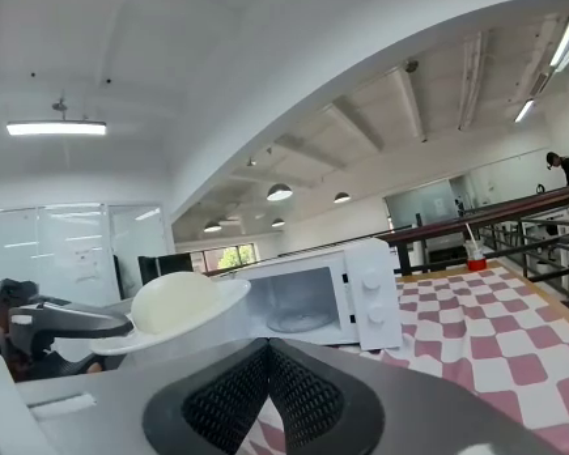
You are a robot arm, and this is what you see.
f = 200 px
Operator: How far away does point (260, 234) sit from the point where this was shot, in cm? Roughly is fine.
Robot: The camera is 575 centimeters from point (260, 234).
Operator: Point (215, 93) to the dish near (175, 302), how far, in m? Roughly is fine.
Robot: It comes to 2.81 meters.
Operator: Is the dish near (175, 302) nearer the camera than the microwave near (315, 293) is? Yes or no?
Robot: Yes.
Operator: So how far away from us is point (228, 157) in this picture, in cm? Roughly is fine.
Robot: 206 centimeters from the camera.
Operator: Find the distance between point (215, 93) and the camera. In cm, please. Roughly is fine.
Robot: Estimated at 218 centimeters.
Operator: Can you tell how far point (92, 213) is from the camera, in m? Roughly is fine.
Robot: 2.26 meters from the camera.
